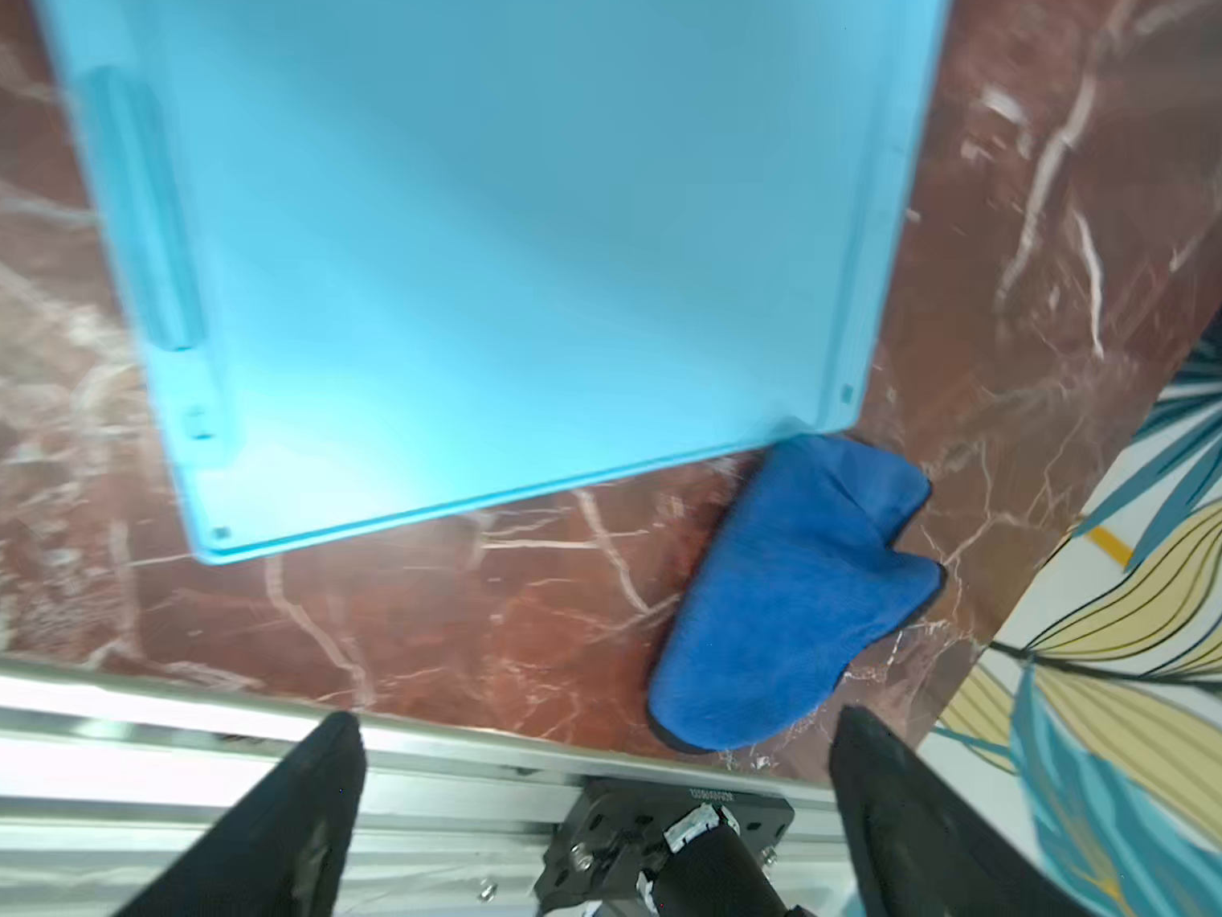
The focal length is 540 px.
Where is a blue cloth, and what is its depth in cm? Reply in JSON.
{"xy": [804, 587], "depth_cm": 27.7}
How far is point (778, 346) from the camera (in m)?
0.25
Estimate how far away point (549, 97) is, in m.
0.17
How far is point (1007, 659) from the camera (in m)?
0.52
